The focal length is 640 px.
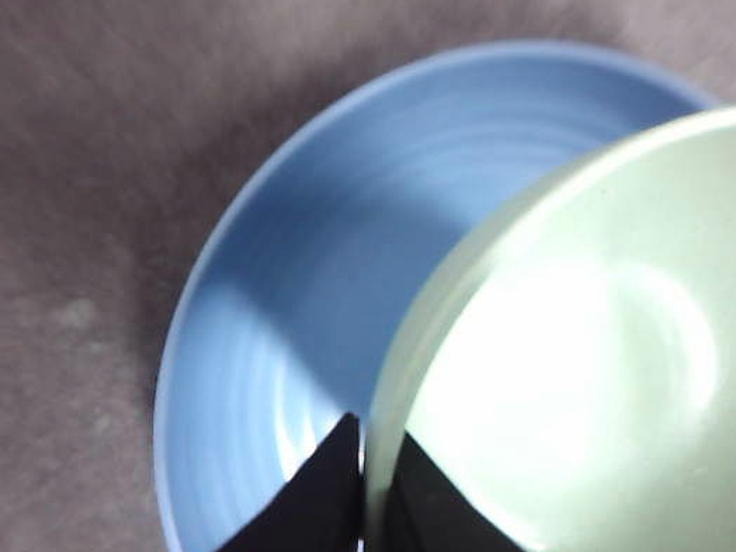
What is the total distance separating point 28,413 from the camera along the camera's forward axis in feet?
0.563

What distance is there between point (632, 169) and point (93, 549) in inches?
6.61

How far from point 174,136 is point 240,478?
94mm

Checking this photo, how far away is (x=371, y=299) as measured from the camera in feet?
0.604

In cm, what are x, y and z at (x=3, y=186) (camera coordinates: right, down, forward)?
(-9.4, -2.3, 16.7)

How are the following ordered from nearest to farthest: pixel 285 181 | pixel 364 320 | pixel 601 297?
1. pixel 601 297
2. pixel 285 181
3. pixel 364 320

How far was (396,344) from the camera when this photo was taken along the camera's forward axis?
106 millimetres

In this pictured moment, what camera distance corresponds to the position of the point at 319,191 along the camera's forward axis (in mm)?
171

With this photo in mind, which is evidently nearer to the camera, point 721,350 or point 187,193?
point 721,350

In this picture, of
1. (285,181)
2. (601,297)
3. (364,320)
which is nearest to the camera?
(601,297)

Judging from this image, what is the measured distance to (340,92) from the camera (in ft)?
0.598

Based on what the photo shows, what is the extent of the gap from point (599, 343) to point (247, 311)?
0.290 ft

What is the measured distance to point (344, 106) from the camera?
0.160 m

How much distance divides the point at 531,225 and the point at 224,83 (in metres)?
0.115

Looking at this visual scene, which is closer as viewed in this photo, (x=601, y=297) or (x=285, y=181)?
(x=601, y=297)

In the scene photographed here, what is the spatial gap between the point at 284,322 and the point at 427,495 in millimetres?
96

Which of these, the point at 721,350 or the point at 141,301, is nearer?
the point at 721,350

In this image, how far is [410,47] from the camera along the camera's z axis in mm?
186

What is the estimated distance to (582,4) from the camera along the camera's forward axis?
196 mm

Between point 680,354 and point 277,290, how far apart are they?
0.331 ft

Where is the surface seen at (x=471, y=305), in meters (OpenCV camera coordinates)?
(0.020, 0.006, 0.125)

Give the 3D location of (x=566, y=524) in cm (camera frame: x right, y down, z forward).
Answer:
(4.6, 5.7, 14.7)

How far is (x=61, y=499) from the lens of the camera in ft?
0.573
